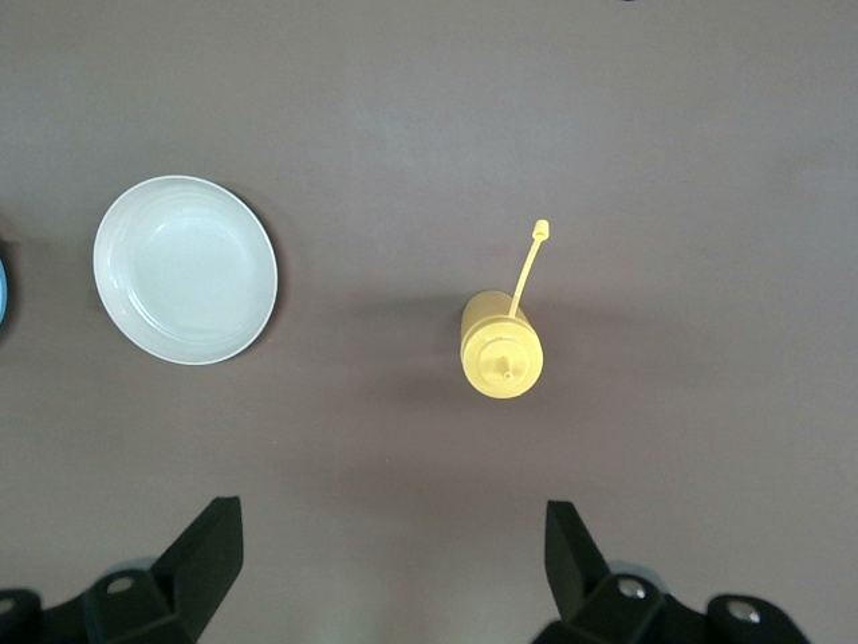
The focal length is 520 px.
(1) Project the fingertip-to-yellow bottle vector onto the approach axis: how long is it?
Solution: approximately 228mm
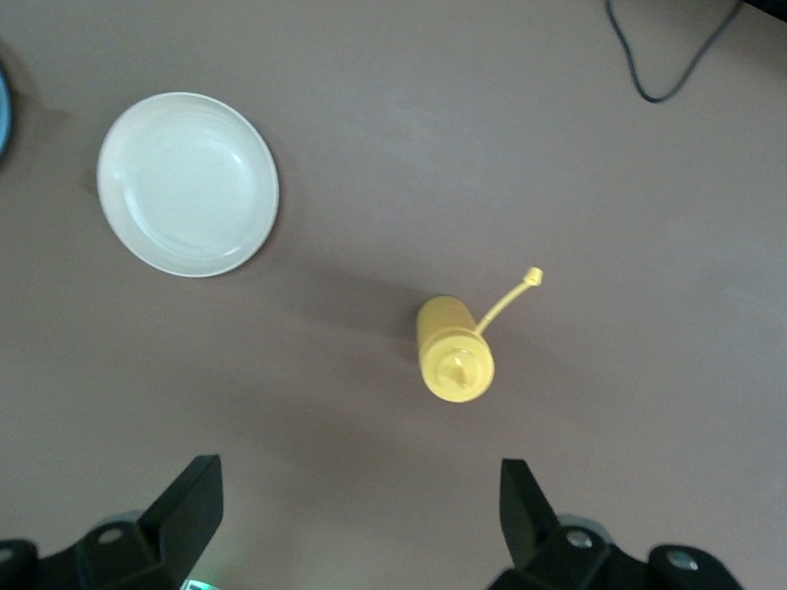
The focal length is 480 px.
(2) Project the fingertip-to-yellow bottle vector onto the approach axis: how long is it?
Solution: approximately 239mm
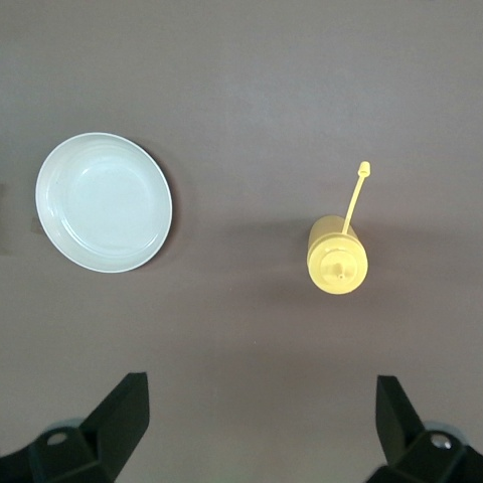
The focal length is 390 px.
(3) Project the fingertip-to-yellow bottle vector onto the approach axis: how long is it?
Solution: approximately 235mm
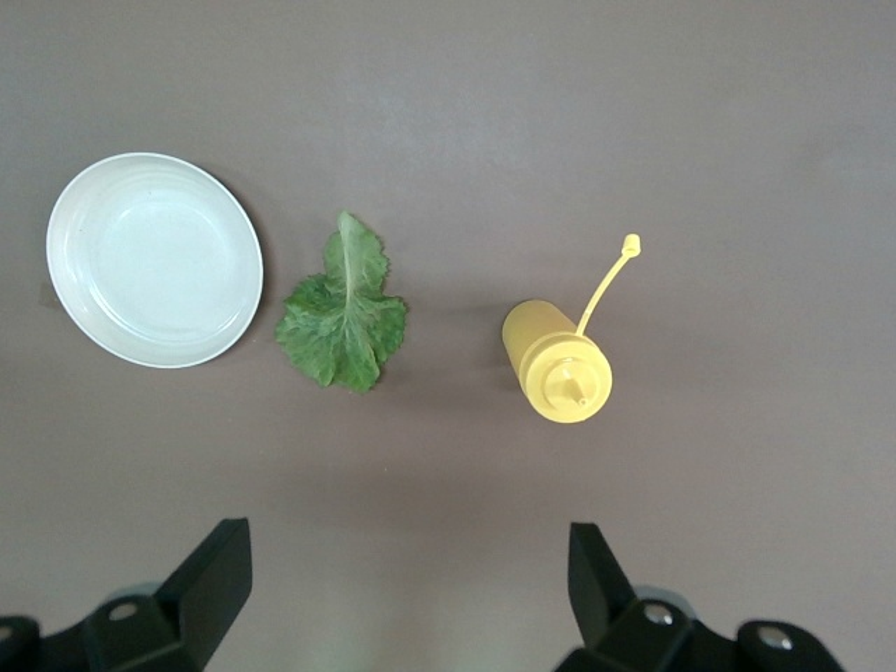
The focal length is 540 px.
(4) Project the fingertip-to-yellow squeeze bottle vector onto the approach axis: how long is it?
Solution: approximately 210mm
